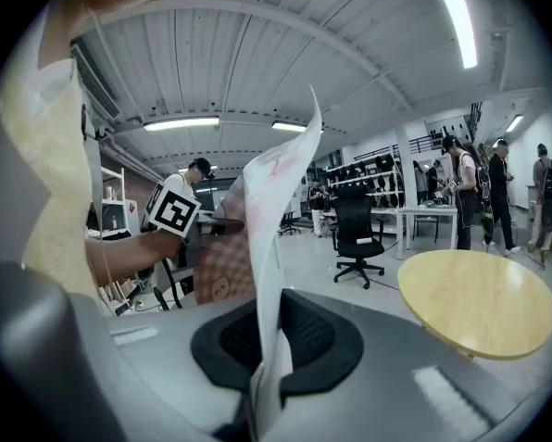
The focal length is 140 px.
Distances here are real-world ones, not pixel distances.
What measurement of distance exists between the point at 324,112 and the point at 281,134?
1143 mm

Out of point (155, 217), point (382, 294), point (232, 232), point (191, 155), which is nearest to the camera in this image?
point (155, 217)

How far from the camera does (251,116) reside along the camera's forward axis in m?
2.020

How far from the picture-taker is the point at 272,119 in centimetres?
216.4

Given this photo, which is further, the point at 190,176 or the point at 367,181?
the point at 367,181

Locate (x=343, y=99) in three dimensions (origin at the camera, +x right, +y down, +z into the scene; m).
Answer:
(1.083, -2.009, 1.721)

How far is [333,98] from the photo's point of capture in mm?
1710

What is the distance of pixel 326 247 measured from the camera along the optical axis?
2.506m

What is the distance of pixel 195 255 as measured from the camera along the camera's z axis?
0.752ft

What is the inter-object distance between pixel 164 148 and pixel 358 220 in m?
4.026

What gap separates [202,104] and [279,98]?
3.784ft

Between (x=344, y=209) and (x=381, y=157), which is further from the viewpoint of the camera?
(x=381, y=157)

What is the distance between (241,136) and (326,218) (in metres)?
2.676

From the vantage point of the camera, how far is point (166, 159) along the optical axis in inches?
118.66

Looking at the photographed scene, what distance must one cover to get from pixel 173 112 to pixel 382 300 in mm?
3521

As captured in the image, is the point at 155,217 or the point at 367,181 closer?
the point at 155,217

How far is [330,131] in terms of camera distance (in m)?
2.741

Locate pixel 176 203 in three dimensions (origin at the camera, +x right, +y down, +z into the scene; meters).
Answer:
(-0.144, -0.025, 0.178)

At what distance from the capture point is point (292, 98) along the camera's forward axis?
1.747 meters

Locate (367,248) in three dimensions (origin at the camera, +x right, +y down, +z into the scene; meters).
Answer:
(0.889, 0.273, 1.198)

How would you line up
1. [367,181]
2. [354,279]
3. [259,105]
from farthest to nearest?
1. [367,181]
2. [259,105]
3. [354,279]

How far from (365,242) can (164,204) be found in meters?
1.610

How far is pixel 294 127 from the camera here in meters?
2.137
